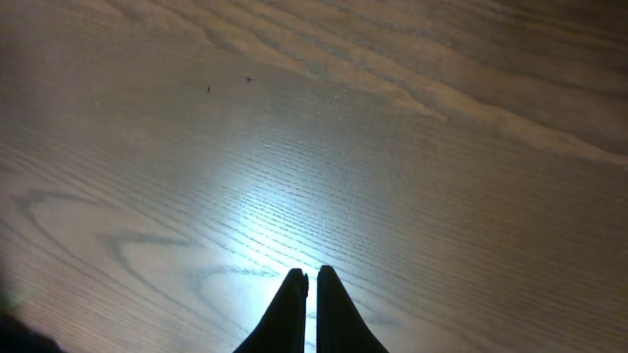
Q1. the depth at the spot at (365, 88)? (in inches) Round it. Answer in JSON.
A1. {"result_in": 10}

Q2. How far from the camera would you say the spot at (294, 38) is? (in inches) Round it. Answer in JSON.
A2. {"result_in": 10}

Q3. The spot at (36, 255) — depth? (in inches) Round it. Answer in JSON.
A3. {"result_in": 14}

